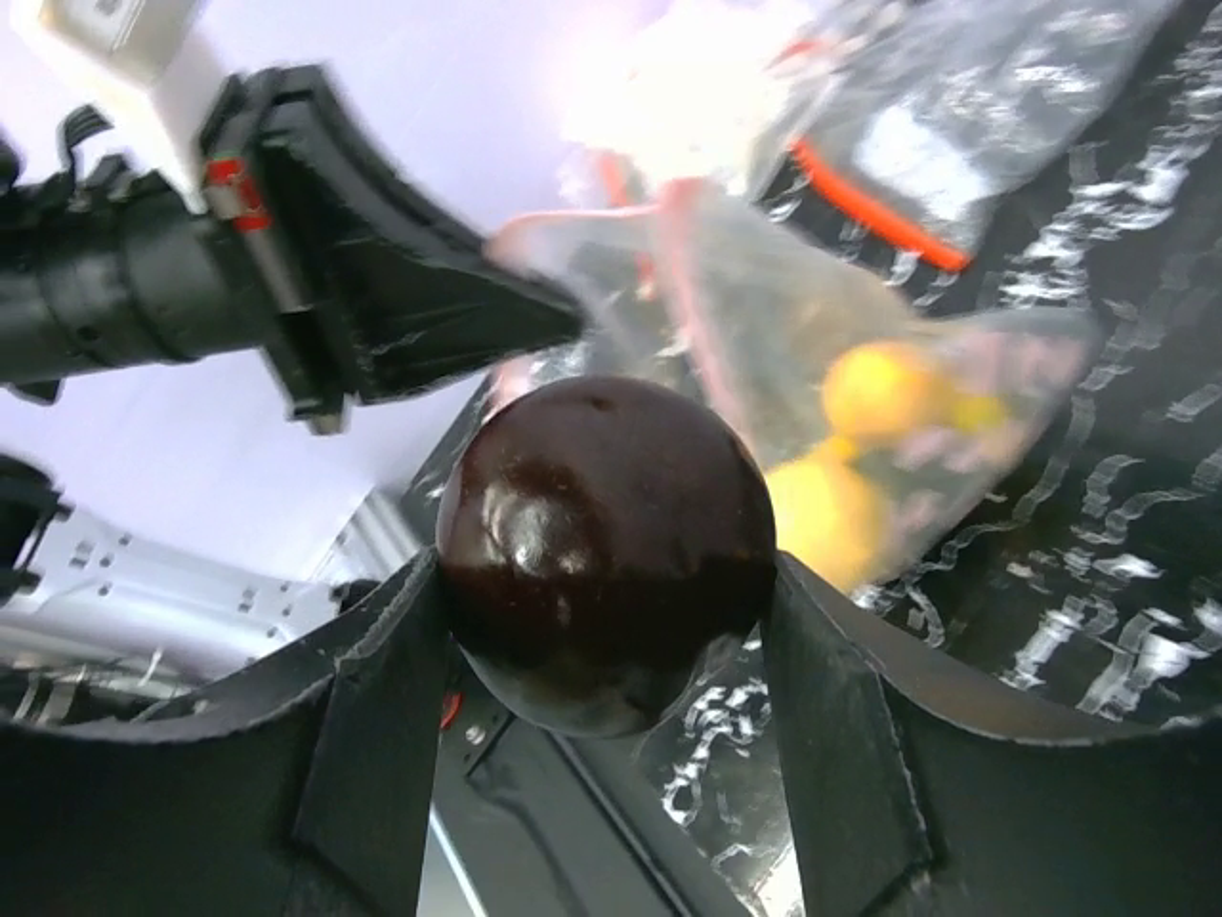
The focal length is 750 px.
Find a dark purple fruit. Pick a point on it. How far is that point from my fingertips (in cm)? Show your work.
Where the fingertips would meet: pixel (609, 564), depth ≈ 14.9 cm
Dark purple fruit: pixel (608, 533), depth ≈ 11.8 cm
Forward = object depth - fingertip depth = 11.8 - 14.9 = -3.1 cm
Right of the fingertips ≈ 0.0 cm
Down from the fingertips ≈ -0.9 cm
Total distance = √(forward² + right² + down²) = √((-3.1)² + 0.0² + (-0.9)²) = 3.2 cm
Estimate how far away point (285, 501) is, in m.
0.863
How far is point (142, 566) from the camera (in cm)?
48.6
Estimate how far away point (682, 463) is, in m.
0.125
